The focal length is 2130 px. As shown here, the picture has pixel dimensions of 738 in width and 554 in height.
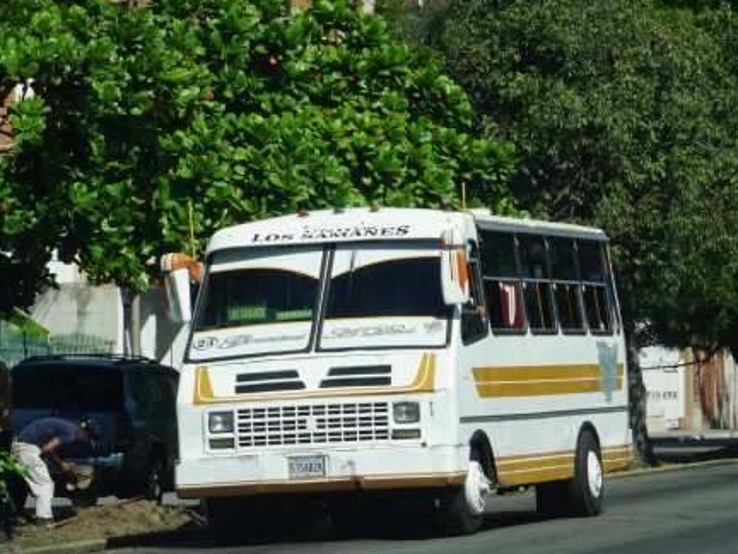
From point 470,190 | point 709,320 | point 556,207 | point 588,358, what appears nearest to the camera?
point 588,358

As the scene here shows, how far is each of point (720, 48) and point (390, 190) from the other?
1311 centimetres

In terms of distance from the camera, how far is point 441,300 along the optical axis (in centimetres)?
1938

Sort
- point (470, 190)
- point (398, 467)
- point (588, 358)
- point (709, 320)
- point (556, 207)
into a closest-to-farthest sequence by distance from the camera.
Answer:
point (398, 467) < point (588, 358) < point (470, 190) < point (556, 207) < point (709, 320)

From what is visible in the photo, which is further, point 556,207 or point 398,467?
point 556,207

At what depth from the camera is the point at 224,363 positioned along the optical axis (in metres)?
19.5

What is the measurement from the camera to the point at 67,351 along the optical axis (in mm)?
36250

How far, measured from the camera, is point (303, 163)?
25.7m

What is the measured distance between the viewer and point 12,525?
2129 centimetres

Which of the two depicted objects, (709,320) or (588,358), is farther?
(709,320)

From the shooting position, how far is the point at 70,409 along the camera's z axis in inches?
1011

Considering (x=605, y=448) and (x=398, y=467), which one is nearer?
(x=398, y=467)

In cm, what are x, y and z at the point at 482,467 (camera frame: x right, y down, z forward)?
(107, 180, 2010)

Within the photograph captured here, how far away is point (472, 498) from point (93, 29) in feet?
18.3

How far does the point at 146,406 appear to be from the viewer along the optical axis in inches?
1041

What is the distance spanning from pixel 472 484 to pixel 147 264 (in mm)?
5691

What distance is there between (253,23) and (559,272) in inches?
247

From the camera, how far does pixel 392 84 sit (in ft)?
93.6

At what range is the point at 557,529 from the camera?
2054cm

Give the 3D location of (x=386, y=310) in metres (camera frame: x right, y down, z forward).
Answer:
(0.16, 0.30, 19.44)

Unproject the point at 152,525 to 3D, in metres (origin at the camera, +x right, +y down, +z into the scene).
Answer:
(-2.22, 2.56, 21.92)

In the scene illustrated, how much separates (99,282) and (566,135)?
43.6 feet

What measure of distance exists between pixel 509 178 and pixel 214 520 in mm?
14207
